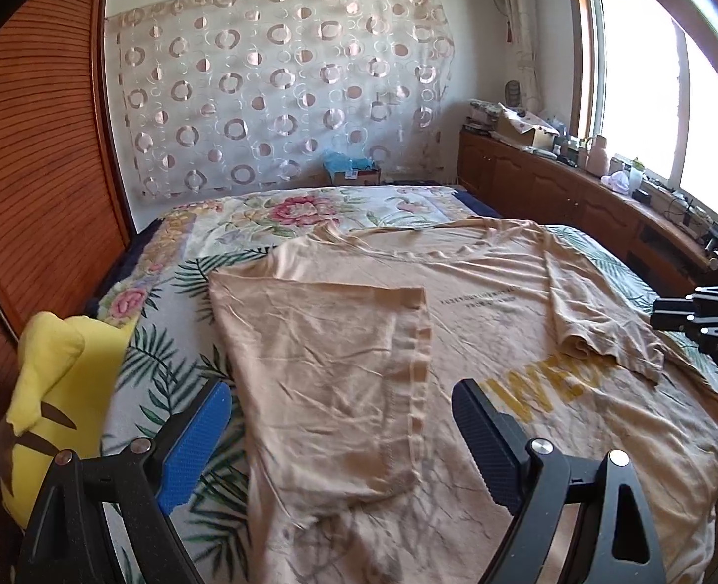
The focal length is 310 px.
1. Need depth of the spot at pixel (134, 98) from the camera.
1.197 meters.
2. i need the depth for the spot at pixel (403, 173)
1.969 meters.
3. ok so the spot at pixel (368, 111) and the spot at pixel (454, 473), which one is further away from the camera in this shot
The spot at pixel (368, 111).
